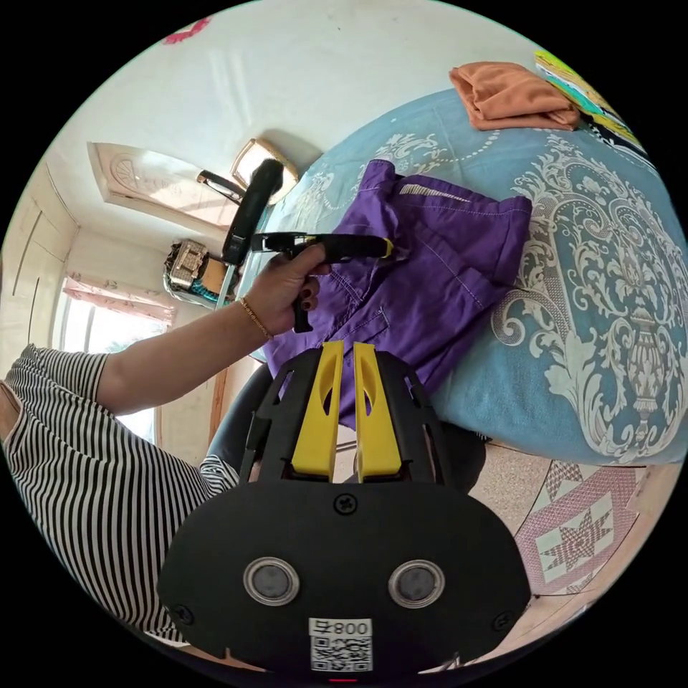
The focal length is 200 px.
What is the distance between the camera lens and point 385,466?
2.38 inches

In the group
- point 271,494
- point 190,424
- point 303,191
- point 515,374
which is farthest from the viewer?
point 190,424

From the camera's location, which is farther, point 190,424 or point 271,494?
point 190,424

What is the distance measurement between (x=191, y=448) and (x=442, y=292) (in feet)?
13.577

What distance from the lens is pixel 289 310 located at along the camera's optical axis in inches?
9.07

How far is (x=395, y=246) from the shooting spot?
0.754 ft

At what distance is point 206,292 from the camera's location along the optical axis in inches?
85.51

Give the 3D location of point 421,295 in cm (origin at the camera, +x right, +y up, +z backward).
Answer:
(8.3, 6.1, -20.8)

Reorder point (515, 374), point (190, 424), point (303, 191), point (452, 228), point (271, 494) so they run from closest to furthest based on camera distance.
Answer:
point (271, 494) → point (515, 374) → point (452, 228) → point (303, 191) → point (190, 424)

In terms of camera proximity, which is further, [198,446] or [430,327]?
[198,446]

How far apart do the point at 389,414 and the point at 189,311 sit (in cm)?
346.8

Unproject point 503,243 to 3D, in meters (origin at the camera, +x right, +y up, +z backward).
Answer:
(0.167, 0.115, -0.157)

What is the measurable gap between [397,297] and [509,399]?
6.37 inches

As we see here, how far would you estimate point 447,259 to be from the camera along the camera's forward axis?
0.638 ft

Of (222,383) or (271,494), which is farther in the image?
(222,383)

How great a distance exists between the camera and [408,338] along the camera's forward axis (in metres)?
0.206

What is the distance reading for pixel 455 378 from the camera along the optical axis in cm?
19.3

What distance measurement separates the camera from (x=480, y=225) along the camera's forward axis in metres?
0.174

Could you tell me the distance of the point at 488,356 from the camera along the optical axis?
17.1 centimetres

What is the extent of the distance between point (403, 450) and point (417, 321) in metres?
0.164

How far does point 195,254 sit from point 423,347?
2800 mm

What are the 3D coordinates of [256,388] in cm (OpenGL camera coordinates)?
(-23.2, -9.6, -48.3)

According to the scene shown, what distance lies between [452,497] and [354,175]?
2.241ft
